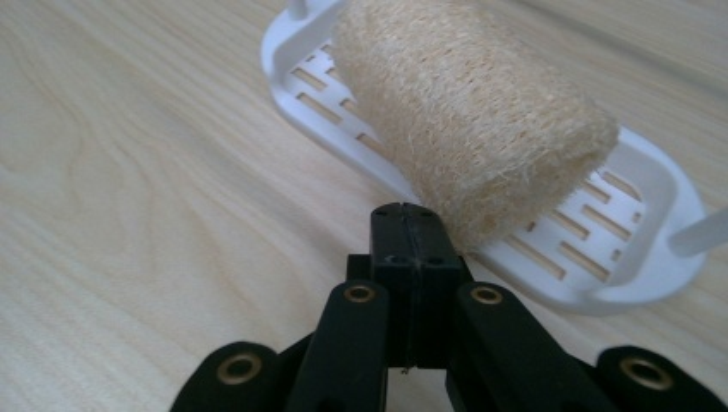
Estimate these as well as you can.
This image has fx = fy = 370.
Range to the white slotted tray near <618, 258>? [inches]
4.8 inches

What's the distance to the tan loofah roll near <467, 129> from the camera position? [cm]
9.4 centimeters

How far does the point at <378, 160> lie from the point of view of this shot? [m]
0.136 meters

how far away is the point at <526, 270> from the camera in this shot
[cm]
11.9 centimeters

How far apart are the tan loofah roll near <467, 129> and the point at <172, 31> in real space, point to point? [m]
0.148 meters

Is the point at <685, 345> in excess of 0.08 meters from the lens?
yes

